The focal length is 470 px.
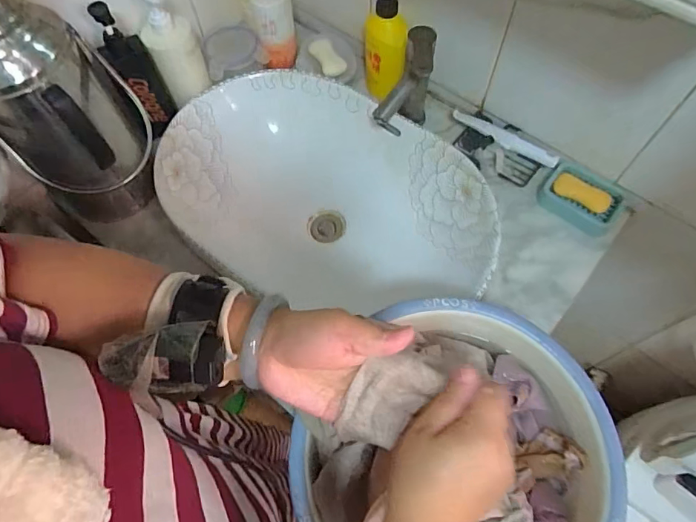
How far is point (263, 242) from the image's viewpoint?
2.812 ft

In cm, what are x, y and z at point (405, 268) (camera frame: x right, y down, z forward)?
(9.8, 1.3, 79.7)

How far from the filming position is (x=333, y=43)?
89.2 centimetres

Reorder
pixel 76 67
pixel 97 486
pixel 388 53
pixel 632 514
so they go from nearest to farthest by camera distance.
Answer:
pixel 97 486 < pixel 76 67 < pixel 388 53 < pixel 632 514

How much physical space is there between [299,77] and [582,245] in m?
0.56

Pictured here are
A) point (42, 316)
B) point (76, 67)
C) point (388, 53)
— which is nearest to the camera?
point (42, 316)

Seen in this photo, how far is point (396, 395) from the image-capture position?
35.3 centimetres

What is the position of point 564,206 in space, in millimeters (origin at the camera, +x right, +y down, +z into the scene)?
(352, -89, 761)

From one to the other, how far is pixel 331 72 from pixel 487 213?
0.39 m

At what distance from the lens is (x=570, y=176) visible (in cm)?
76.8

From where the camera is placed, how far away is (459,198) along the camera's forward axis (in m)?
0.77

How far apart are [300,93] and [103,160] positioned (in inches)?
13.91

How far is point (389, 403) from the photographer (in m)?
0.35

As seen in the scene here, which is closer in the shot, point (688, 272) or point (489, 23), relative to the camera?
point (489, 23)

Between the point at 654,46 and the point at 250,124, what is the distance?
2.017ft

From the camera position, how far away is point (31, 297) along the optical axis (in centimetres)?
33.3

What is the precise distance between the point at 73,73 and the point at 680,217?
92.0cm

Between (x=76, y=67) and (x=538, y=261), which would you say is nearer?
(x=76, y=67)

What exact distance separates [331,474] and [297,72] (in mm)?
673

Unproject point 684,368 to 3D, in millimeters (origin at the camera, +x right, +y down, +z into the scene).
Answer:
(699, 224, 972)

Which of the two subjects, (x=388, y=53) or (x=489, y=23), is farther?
(x=388, y=53)

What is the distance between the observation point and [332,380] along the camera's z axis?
14.00 inches

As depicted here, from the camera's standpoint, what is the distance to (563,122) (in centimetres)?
75.6
